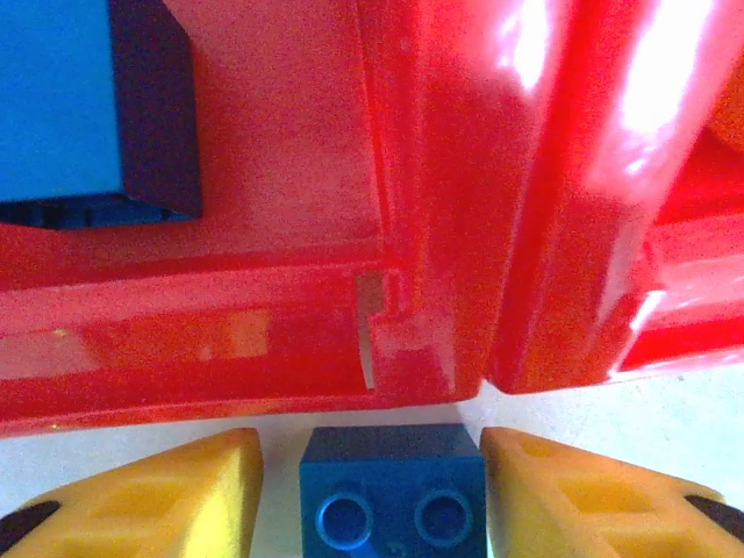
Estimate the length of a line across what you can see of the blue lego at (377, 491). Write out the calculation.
True size ≈ 3.1 cm
Edge pixels: (301, 491), (484, 491)
Size in the image = 484 − 301 = 183 px
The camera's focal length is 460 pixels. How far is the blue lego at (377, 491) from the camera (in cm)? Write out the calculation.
Distance = focal length × true size ÷ size in the image = 460 × 3.1 ÷ 183 = 7.8 cm
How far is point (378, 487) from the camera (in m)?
0.076
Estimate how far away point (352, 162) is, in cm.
9.3
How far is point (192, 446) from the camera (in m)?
0.080
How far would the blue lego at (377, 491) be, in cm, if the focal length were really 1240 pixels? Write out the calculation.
Distance = focal length × true size ÷ size in the image = 1240 × 3.1 ÷ 183 = 21.0 cm
